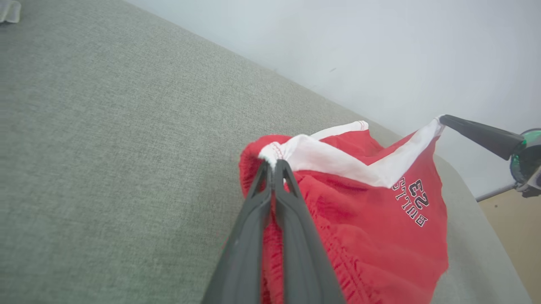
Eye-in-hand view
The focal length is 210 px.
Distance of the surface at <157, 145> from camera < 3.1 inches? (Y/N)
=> N
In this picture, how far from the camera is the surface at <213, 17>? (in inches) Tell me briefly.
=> The z-distance from the camera to the surface at <213, 17> is 15.0 inches.
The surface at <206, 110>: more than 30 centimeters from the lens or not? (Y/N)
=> N
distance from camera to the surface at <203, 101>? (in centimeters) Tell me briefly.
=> The surface at <203, 101> is at a depth of 19.5 centimeters.
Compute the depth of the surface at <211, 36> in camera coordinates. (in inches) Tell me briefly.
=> From the lens, the surface at <211, 36> is about 16.0 inches away.
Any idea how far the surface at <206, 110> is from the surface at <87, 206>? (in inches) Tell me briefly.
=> Taking depth into account, the surface at <206, 110> and the surface at <87, 206> are 4.6 inches apart.
